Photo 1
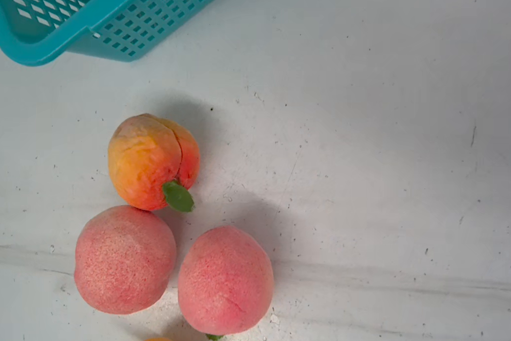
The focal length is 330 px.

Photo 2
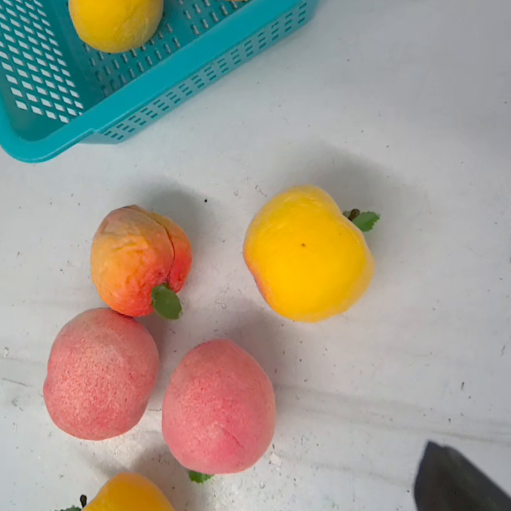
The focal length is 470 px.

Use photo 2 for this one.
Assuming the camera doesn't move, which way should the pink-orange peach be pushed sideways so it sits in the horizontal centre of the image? Right.
